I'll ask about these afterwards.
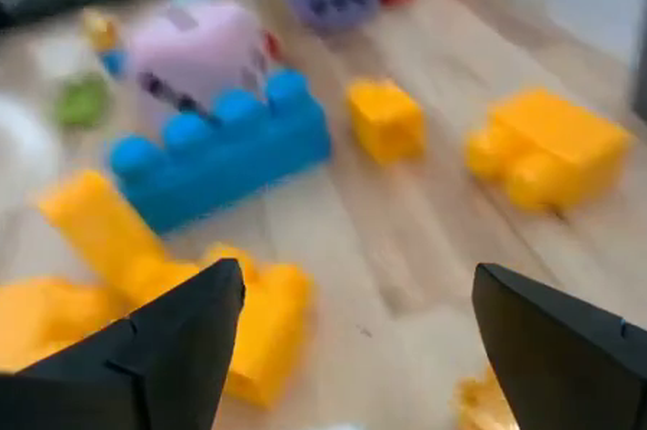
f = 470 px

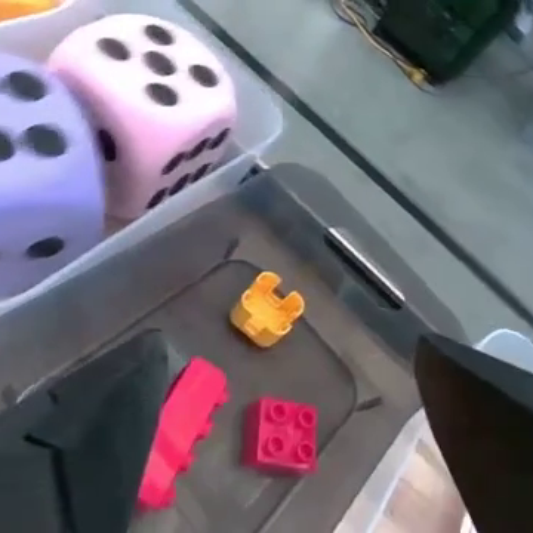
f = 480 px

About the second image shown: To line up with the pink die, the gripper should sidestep left.
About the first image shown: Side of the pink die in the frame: left.
